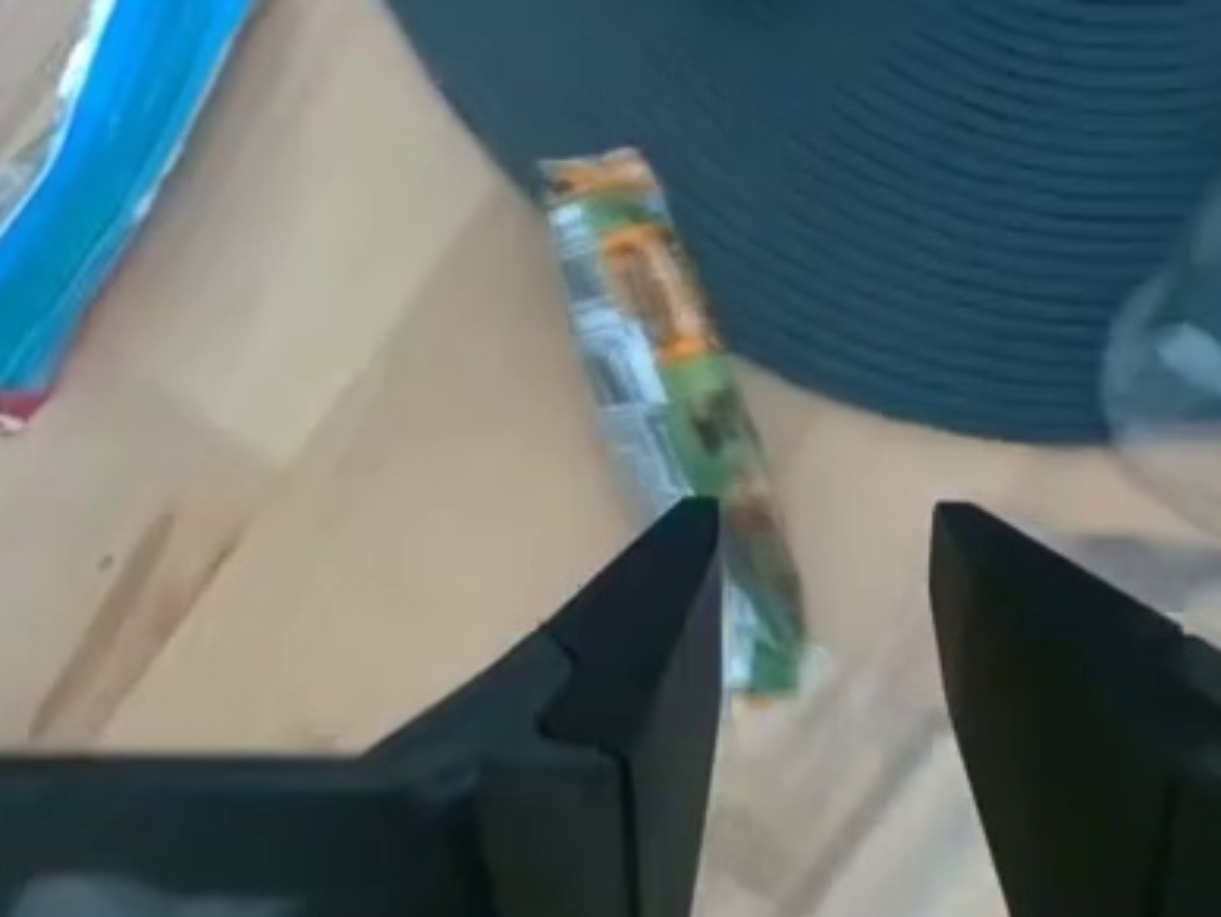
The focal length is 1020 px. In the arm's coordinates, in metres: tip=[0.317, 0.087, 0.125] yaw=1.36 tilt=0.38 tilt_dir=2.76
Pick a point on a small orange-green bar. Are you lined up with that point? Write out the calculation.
Small orange-green bar: at (663, 400)
Going straight down, the gripper lands at: (742, 490)
Error right in the image ≈ -0.017 m
Error up in the image ≈ 0.020 m
Image right, in the arm's axes = (cos(yaw), sin(yaw)) = (cos(1.36), sin(1.36)) = (0.209, 0.978)
Image up, in the arm's axes = (-sin(yaw), cos(yaw)) = (-0.978, 0.209)
Move = error right * image right + error up * image up = -0.017 * (0.209, 0.978) + 0.020 * (-0.978, 0.209) = (-0.023, -0.012) m
New position = tip + move = (0.317, 0.087) + (-0.023, -0.012) = (0.294, 0.075) m
Length of the move = sqrt((-0.023)^2 + (-0.012)^2) = 0.026 m
Lined up (within 0.02 m)? 0.026 >= 0.02, so no
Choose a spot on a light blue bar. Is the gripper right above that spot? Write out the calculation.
Light blue bar: at (70, 152)
Going straight down, the gripper lands at: (742, 490)
Error right in the image ≈ -0.136 m
Error up in the image ≈ 0.068 m
Image right, in the arm's axes = (cos(yaw), sin(yaw)) = (cos(1.36), sin(1.36)) = (0.209, 0.978)
Image up, in the arm's axes = (-sin(yaw), cos(yaw)) = (-0.978, 0.209)
Move = error right * image right + error up * image up = -0.136 * (0.209, 0.978) + 0.068 * (-0.978, 0.209) = (-0.095, -0.119) m
New position = tip + move = (0.317, 0.087) + (-0.095, -0.119) = (0.222, -0.032) m
Length of the move = sqrt((-0.095)^2 + (-0.119)^2) = 0.152 m
Lined up (within 0.02 m)? 0.152 >= 0.02, so no
